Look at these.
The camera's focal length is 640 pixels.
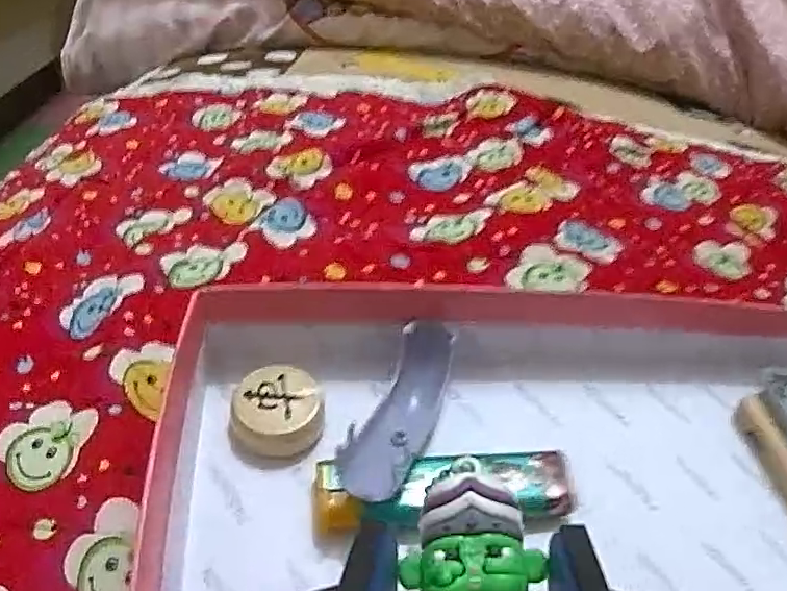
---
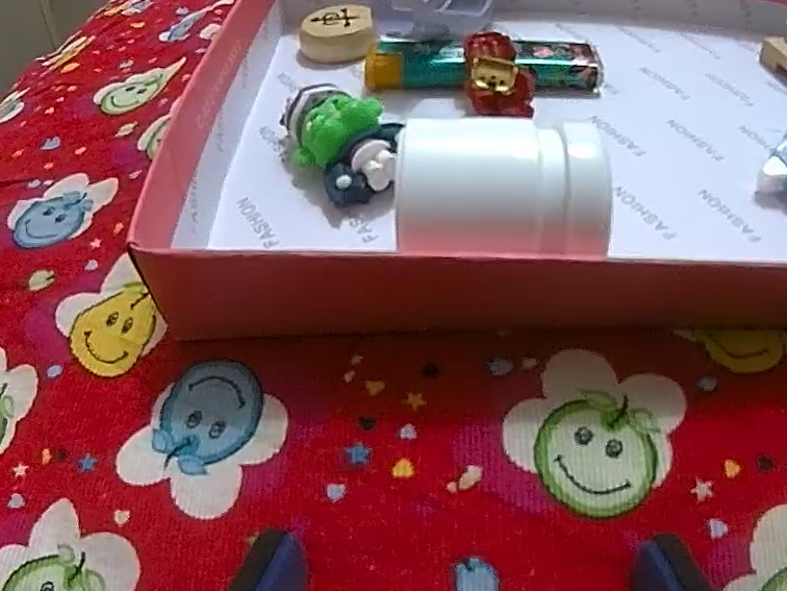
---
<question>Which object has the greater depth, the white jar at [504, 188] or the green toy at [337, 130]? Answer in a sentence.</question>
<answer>The green toy is further away.</answer>
